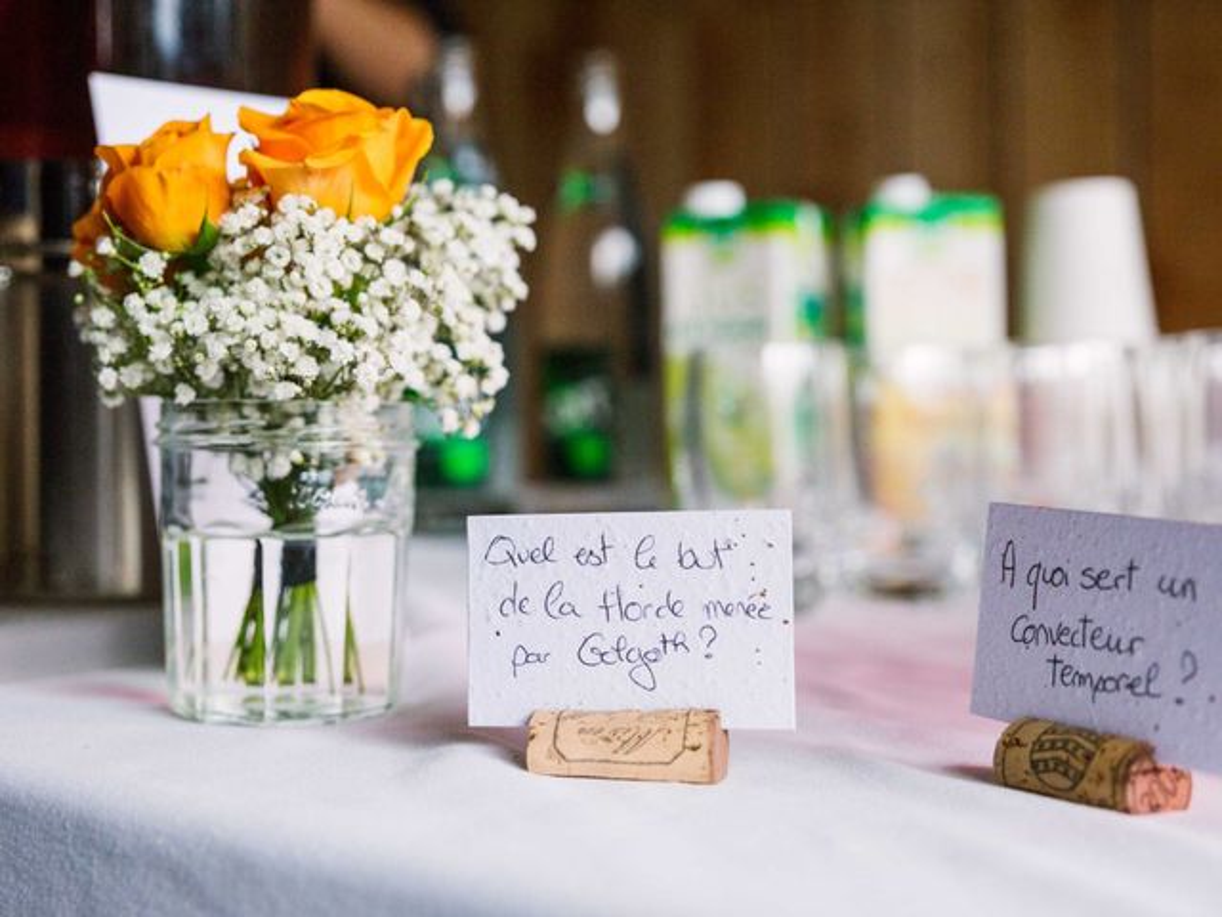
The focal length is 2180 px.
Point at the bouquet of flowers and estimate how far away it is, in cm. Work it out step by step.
Position in the image: (296, 297)
Edges: (285, 675), (302, 96)
Apparent size = sqrt((302 - 285)^2 + (675 - 96)^2) = 579 px
Physical size: about 17.0 cm
Distance = focal length * physical size / apparent size = 2180 * 17.0 / 579 = 64.0 cm
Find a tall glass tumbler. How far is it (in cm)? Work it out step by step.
Position in the image: (930, 463)
Edges: (909, 595), (948, 348)
Apparent size = sqrt((948 - 909)^2 + (595 - 348)^2) = 250 px
Physical size: about 11.3 cm
Distance = focal length * physical size / apparent size = 2180 * 11.3 / 250 = 98.5 cm
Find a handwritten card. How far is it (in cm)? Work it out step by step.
Position in the image: (632, 614)
Edges: (472, 614), (793, 610)
Apparent size = sqrt((793 - 472)^2 + (614 - 610)^2) = 321 px
Physical size: about 9.2 cm
Distance = focal length * physical size / apparent size = 2180 * 9.2 / 321 = 62.5 cm
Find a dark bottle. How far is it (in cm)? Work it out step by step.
Position in the image: (596, 300)
Edges: (592, 480), (600, 52)
Apparent size = sqrt((600 - 592)^2 + (480 - 52)^2) = 428 px
Physical size: about 25.2 cm
Distance = focal length * physical size / apparent size = 2180 * 25.2 / 428 = 128.4 cm
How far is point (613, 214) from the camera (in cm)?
128.9
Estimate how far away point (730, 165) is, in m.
1.422
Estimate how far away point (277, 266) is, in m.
0.624
